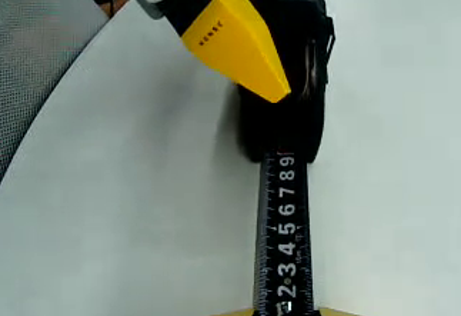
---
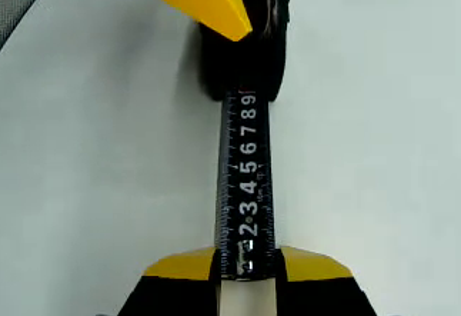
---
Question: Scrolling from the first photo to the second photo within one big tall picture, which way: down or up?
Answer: down

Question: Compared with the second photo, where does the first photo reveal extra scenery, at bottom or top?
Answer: top

